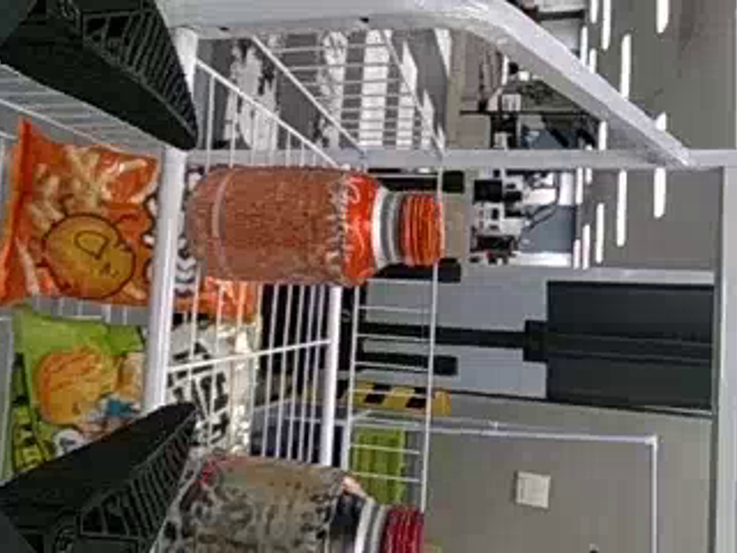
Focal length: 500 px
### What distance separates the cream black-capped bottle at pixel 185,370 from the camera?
not in frame

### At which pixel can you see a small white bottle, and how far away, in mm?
no small white bottle in this image

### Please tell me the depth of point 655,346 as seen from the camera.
1251 millimeters

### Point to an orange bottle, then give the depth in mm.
277,226, 248 millimeters

